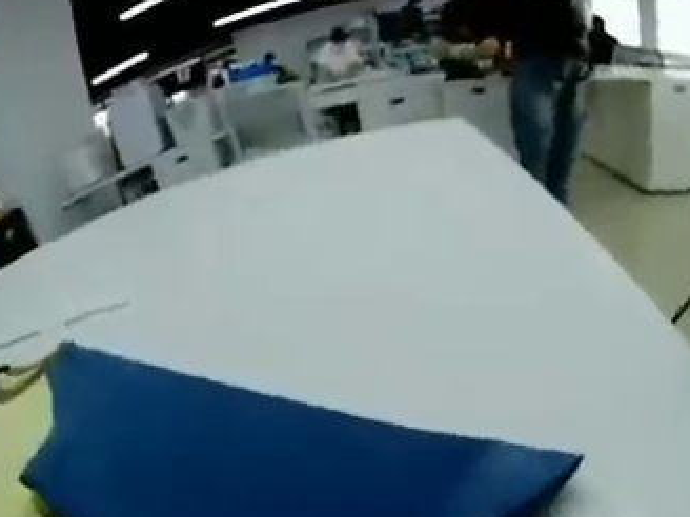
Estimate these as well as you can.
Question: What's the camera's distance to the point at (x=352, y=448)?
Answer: 18.4 centimetres

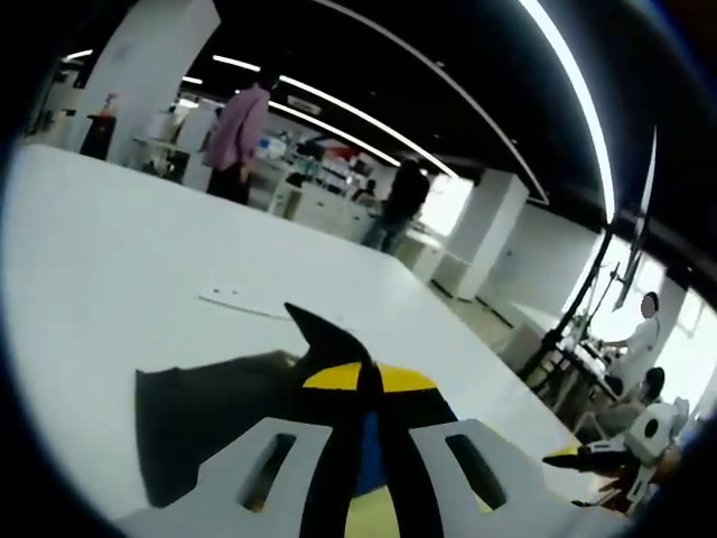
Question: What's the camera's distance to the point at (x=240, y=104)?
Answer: 111.3 centimetres

